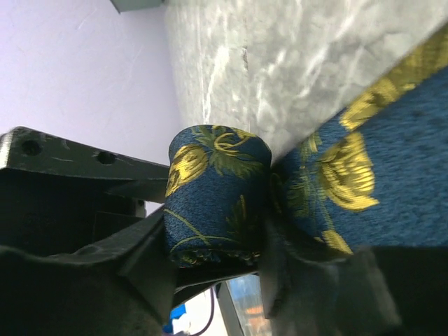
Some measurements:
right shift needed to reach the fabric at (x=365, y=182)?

Yep

